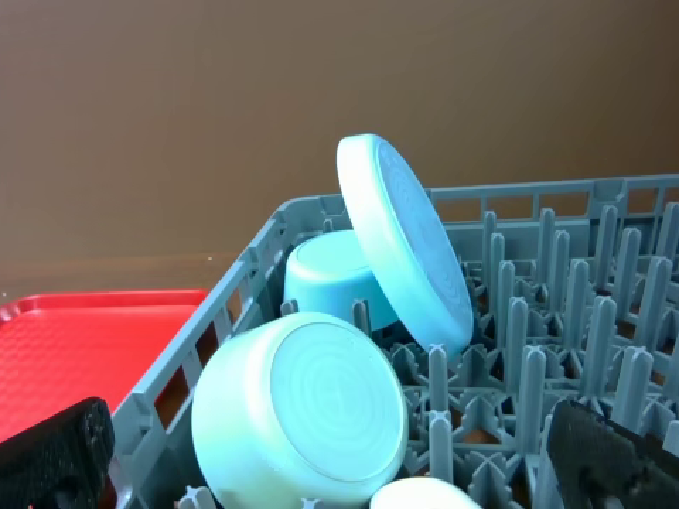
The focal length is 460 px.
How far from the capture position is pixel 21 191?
0.66 meters

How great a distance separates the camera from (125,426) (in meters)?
0.24

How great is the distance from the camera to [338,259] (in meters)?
0.38

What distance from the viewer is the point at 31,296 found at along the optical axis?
567mm

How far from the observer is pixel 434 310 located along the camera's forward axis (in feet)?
0.94

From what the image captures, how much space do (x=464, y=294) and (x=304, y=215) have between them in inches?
8.67

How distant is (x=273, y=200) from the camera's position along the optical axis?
2.054 feet

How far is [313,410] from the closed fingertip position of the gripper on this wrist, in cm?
13.0

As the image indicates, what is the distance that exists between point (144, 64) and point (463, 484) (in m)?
0.57

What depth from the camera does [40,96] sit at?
1.957 feet

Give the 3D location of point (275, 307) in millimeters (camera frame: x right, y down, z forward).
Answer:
(-62, 51, 440)

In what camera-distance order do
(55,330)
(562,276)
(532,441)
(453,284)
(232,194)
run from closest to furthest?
(532,441)
(453,284)
(562,276)
(55,330)
(232,194)

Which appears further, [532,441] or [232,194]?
[232,194]

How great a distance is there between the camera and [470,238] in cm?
50.3

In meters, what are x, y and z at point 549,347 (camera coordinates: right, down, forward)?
(0.171, 0.075, 0.375)

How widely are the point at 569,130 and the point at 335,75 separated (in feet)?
0.94

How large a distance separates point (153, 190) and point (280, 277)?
0.965 feet

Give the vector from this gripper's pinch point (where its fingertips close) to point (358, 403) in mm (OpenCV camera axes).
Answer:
(12, 43, 143)

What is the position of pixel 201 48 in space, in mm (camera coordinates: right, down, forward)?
(-168, -250, 551)

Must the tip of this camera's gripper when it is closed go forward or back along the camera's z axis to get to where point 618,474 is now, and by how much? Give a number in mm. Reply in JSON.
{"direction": "back", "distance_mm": 21}

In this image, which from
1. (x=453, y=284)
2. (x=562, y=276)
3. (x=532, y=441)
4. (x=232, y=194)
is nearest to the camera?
(x=532, y=441)

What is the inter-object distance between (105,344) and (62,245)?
0.30 meters

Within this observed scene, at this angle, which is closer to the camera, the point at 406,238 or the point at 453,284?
the point at 406,238

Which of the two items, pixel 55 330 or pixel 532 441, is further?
pixel 55 330

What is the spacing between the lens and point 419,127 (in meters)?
0.57

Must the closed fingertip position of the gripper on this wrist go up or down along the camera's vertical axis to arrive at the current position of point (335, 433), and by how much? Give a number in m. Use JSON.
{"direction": "down", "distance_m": 0.051}

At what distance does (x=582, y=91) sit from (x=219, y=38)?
0.43 metres
